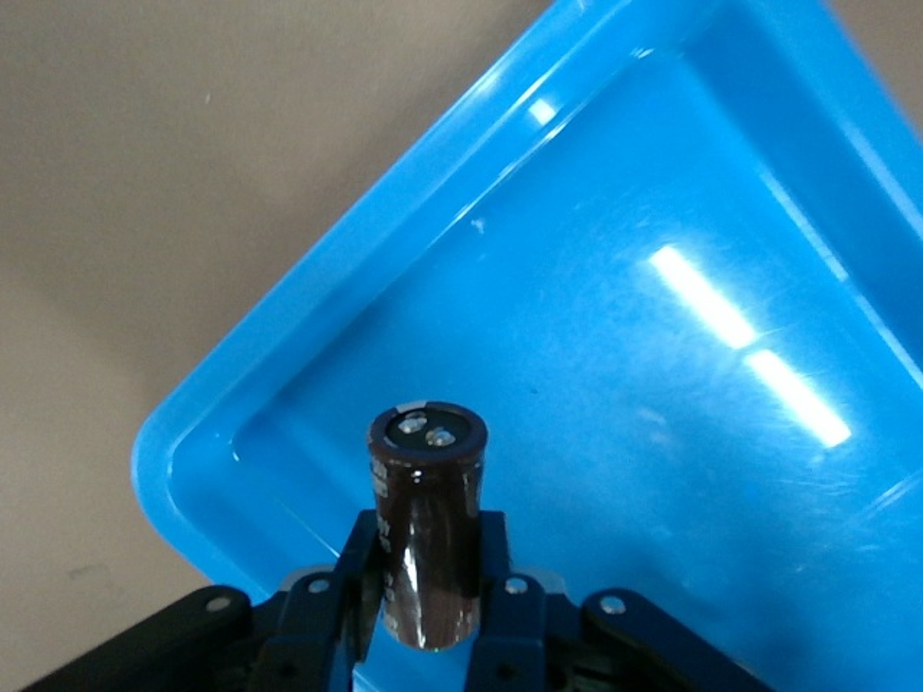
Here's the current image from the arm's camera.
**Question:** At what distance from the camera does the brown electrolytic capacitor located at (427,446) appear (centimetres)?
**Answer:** 13.3 centimetres.

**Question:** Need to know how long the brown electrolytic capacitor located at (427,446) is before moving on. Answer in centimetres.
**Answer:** 6.5 centimetres.

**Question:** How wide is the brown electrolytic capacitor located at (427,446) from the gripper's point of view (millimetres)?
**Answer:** 24 millimetres.

